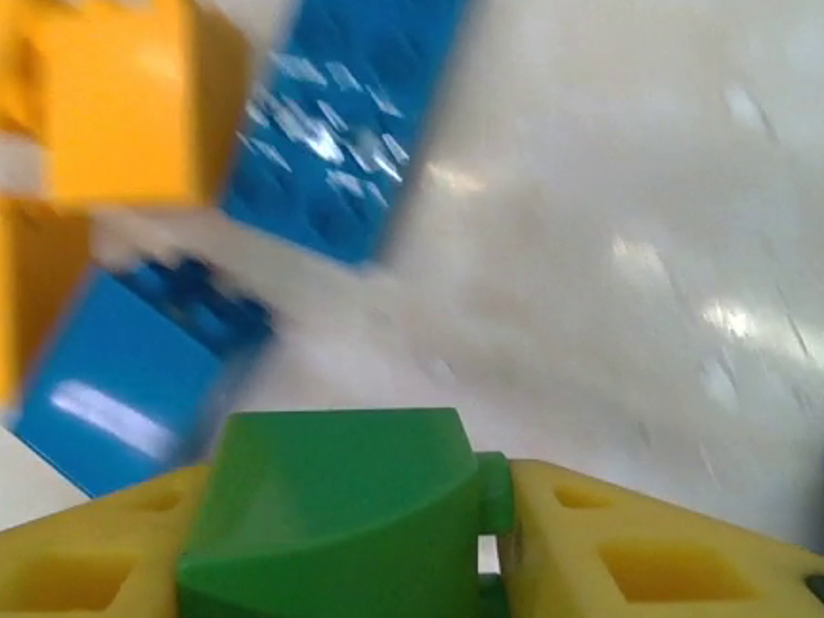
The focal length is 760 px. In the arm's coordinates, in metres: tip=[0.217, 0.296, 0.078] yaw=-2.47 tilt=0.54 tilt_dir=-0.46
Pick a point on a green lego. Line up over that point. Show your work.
Green lego: at (327, 502)
Going straight down, the gripper lands at: (368, 499)
Gap right in the image: about 0.000 m
Gap up in the image: about 0.005 m
Image right, in the arm's axes = (cos(yaw), sin(yaw)) = (cos(-2.47), sin(-2.47)) = (-0.783, -0.622)
Image up, in the arm's axes = (-sin(yaw), cos(yaw)) = (0.622, -0.783)
Move = gap right * image right + gap up * image up = 0.000 * (-0.783, -0.622) + 0.005 * (0.622, -0.783) = (0.003, -0.004) m
Goal = tip + move = (0.217, 0.296) + (0.003, -0.004) = (0.220, 0.292) m
Length of the move = sqrt(0.003^2 + (-0.004)^2) = 0.005 m
Lined up before moving (within 0.02 m)? 0.005 < 0.02, so yes
